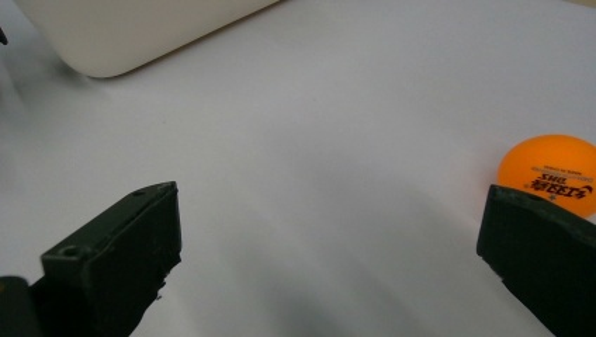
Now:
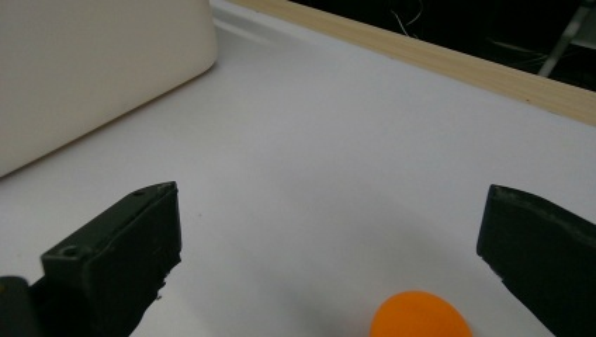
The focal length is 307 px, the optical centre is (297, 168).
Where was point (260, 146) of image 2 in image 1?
[361, 50]
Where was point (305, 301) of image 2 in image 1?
[425, 161]
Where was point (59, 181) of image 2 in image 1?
[180, 74]
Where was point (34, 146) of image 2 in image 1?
[160, 41]
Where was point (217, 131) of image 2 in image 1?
[316, 38]
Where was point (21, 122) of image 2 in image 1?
[155, 15]
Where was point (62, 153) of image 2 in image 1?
[177, 54]
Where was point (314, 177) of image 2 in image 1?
[418, 73]
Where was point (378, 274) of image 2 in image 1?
[493, 144]
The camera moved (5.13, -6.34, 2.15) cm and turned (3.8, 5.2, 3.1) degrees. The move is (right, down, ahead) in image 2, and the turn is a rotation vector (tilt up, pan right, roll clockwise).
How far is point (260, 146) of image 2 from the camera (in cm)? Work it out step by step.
Match in image 1: (361, 50)
Lens distortion: small
Corrected for the turn = (361, 50) rotated by (-3.8, -5.2, -3.1) degrees = (326, 72)
Disparity in y = 72 - 146 = -74 px
Pixels from centre = 72 - 168 = -96 px
Depth = (focal length × move down - pixels from centre × move ahead) / disparity = (307 × (-6.34) - (-96) × 2.15) / (-74) = (-1946.38 - (-206.4)) / (-74) = -1739.98 / (-74) = 23.5 cm
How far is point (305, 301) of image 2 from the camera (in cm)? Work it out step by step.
Match in image 1: (425, 161)
Lens distortion: small
Corrected for the turn = (425, 161) rotated by (-3.8, -5.2, -3.1) degrees = (393, 175)
Disparity in y = 175 - 301 = -126 px
Pixels from centre = 175 - 168 = 7 px
Depth = (focal length × move down - pixels from centre × move ahead) / disparity = (307 × (-6.34) - 7 × 2.15) / (-126) = (-1946.38 - 15.05) / (-126) = -1961.43 / (-126) = 15.6 cm
